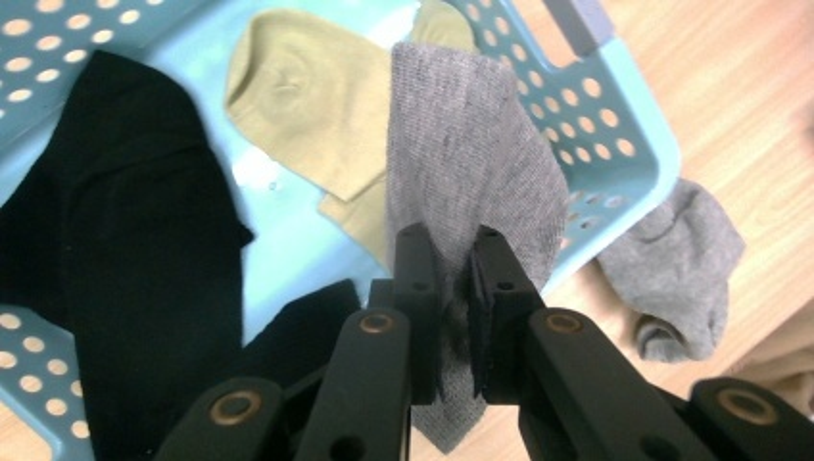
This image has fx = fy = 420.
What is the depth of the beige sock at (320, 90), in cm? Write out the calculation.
Real size ~ 7.6 cm
Edges: (278, 162), (354, 35)
Apparent size = sqrt((354 - 278)**2 + (162 - 35)**2) = 148 px
Depth = focal length * real size / apparent size = 420 * 7.6 / 148 = 21.6 cm
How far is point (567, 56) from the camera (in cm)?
24.2
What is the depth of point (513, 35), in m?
0.20
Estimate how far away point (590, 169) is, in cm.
21.3
